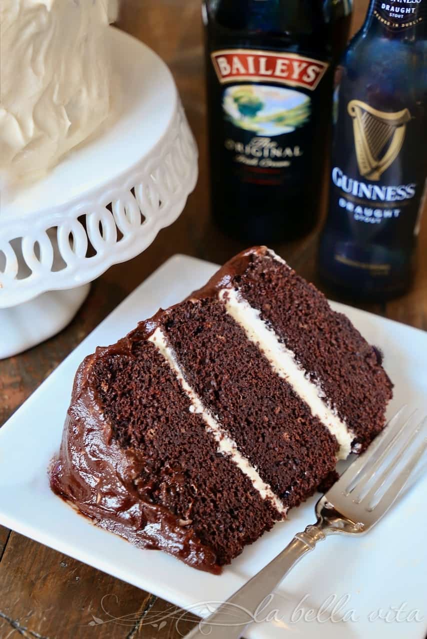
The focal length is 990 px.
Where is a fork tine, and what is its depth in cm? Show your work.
Position in the image: (372, 450)
Edges: (344, 493), (406, 404)
Size in the image = sqrt((406 - 344)**2 + (493 - 404)**2) = 108 px
Real size ~ 4.8 cm
Depth = focal length * real size / size in the image = 990 * 4.8 / 108 = 44.0 cm
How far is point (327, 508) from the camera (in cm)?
41.9
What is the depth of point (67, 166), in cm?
44.3
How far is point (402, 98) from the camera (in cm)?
46.1
